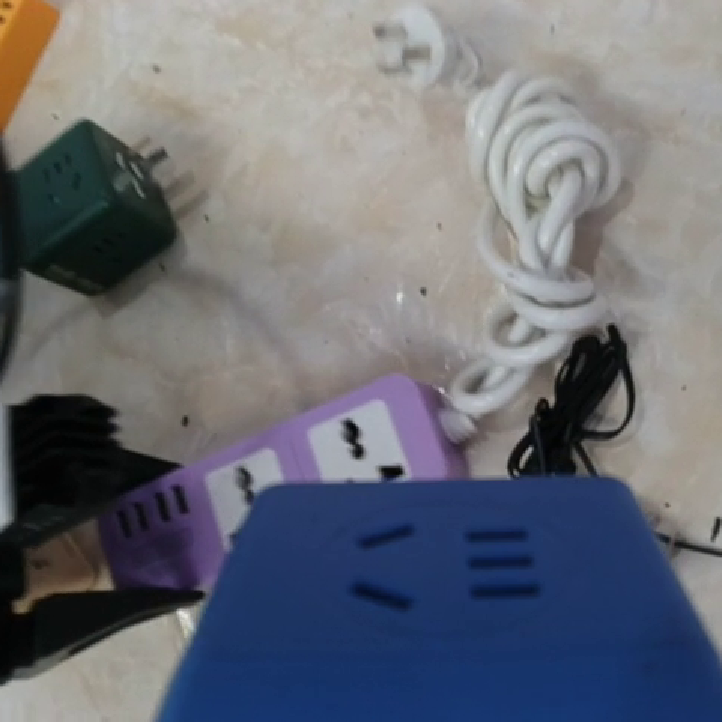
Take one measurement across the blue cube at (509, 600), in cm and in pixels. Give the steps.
True size ≈ 5.4 cm
Endpoints: (209, 600), (688, 600)
Apparent size = 688 − 209 = 479 px
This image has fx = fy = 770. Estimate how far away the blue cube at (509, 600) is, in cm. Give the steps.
Distance = focal length × true size ÷ apparent size = 770 × 5.4 ÷ 479 = 8.7 cm
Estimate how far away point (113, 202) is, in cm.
31.4
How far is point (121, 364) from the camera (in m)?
0.362
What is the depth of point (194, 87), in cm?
37.8
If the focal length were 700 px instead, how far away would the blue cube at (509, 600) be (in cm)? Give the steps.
Distance = focal length × true size ÷ apparent size = 700 × 5.4 ÷ 479 = 7.9 cm
